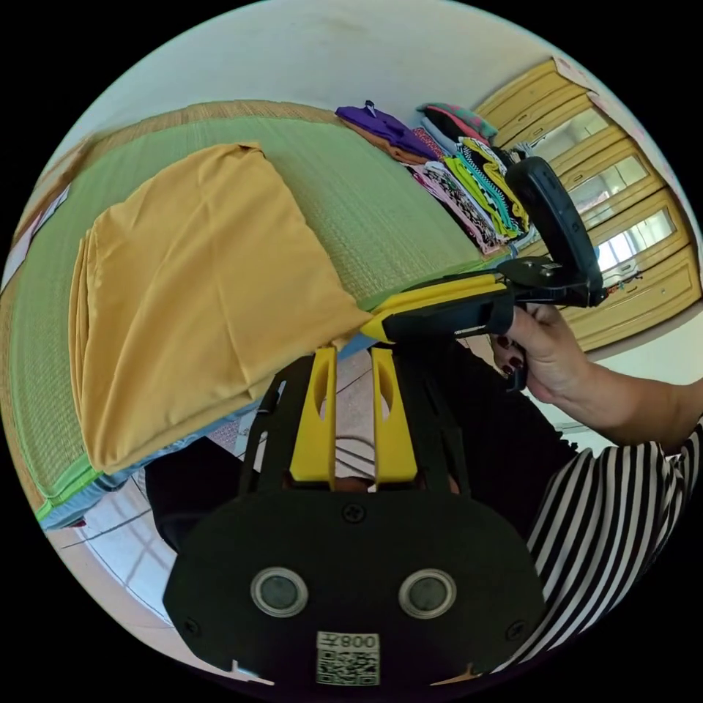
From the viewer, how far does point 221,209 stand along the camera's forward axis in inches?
8.73

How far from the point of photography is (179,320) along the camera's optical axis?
0.611 ft

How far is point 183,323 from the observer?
187 millimetres

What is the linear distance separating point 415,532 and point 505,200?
3.507 feet

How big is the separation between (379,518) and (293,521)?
0.077 ft

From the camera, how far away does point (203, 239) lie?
0.686 ft

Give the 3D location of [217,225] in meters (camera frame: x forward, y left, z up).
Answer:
(0.217, 0.192, 0.188)

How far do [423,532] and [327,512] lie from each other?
0.087 feet

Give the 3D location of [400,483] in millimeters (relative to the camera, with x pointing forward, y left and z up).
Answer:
(61, -16, -42)

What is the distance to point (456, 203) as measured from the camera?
2.243 feet

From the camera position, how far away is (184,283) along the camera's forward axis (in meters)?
0.19

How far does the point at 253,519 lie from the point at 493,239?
1045 mm

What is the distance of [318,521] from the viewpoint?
0.146 ft

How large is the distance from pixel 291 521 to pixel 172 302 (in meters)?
0.27

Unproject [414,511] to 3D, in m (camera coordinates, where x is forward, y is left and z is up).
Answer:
(0.046, -0.017, -0.042)

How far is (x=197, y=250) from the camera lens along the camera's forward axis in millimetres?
203

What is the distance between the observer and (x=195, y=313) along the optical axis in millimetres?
193
